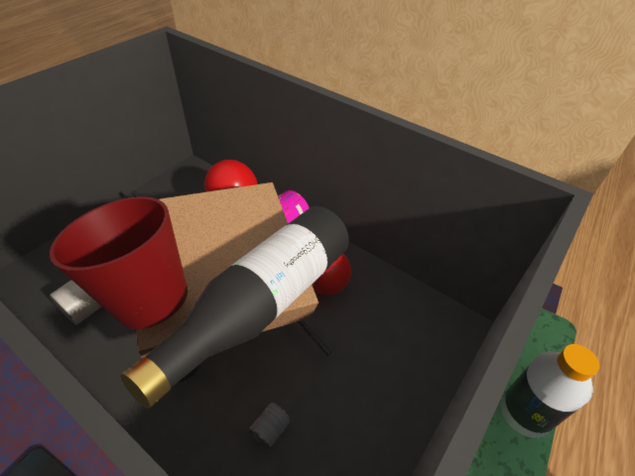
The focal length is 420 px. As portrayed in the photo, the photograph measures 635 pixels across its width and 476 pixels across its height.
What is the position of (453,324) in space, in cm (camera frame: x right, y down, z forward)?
(17.5, 11.1, 53.4)

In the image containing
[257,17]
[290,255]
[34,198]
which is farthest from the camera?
[257,17]

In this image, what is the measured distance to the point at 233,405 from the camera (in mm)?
456

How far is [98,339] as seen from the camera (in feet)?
1.655

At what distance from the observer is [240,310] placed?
320mm

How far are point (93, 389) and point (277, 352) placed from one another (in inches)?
8.12

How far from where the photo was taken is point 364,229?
590 mm

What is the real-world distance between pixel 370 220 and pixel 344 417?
0.254 m

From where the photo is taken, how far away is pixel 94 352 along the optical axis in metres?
0.493

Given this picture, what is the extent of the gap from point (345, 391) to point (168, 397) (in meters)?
0.197

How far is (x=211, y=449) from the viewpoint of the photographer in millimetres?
424

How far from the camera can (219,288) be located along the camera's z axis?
32.7 centimetres

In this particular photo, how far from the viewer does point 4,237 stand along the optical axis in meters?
0.556

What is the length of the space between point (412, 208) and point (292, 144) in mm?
191

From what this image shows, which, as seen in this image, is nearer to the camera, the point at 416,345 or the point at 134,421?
the point at 134,421

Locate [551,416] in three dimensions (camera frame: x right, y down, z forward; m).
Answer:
(0.227, 0.174, 0.404)

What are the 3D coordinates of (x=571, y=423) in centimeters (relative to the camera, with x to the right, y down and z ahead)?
(68.1, 49.8, 111.3)

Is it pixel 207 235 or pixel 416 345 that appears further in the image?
pixel 416 345

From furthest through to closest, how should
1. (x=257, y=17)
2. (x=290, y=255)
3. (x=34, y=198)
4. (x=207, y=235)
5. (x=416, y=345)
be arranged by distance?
(x=257, y=17)
(x=34, y=198)
(x=416, y=345)
(x=207, y=235)
(x=290, y=255)

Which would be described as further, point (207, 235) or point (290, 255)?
point (207, 235)

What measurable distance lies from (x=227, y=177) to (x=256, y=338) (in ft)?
0.711

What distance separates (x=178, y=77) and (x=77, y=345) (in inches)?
16.41

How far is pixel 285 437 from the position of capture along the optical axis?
43.4 centimetres
